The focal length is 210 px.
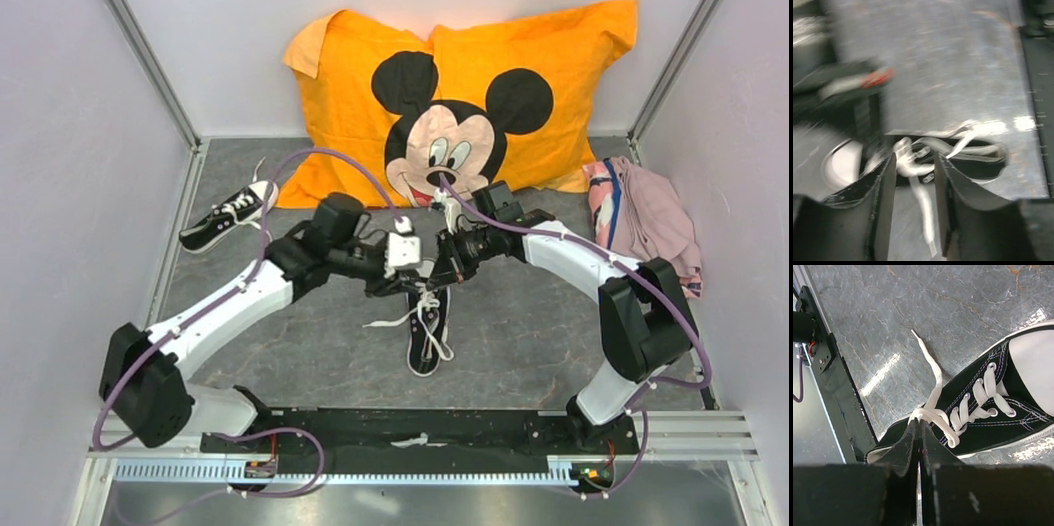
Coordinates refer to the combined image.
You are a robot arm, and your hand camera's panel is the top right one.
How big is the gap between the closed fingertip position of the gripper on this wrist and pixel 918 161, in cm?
13.0

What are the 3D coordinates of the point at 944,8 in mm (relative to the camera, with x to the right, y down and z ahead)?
(37, -218, 382)

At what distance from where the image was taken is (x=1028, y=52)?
35.0 centimetres

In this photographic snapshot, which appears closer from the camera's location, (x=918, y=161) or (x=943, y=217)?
(x=943, y=217)

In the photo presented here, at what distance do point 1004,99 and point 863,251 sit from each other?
12.70 inches

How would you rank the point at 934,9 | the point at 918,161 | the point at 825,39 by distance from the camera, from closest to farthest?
the point at 825,39, the point at 918,161, the point at 934,9

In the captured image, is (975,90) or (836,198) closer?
(836,198)

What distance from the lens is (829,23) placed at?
0.149m

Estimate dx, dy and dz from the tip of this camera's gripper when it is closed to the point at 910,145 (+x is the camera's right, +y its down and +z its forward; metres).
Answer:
(-0.011, -0.001, 0.124)

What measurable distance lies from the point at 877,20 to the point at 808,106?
303 mm

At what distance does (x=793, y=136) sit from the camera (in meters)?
0.357

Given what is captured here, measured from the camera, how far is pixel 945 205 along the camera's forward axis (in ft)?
0.269

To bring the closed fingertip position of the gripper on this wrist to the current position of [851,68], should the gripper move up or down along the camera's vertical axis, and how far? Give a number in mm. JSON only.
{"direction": "up", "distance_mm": 64}

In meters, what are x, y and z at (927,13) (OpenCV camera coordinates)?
(0.006, -0.211, 0.383)

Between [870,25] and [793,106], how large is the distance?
11.82 inches

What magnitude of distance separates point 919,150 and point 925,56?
17.9cm

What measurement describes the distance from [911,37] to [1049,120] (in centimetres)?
26.4

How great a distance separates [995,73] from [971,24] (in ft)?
0.327

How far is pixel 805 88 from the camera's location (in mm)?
142

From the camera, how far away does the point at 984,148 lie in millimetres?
266

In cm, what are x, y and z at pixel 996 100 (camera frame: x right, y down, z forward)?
(11.4, -4.8, 33.9)

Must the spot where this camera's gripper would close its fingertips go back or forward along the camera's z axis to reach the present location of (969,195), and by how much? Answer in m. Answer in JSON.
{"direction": "back", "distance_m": 0.069}

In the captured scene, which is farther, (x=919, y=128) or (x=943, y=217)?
(x=919, y=128)

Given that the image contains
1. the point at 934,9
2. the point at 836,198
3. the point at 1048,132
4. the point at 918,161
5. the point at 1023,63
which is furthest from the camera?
the point at 934,9

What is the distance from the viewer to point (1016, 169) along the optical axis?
0.315 metres

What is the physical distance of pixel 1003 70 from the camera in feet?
1.142

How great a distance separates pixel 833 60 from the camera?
0.151 metres
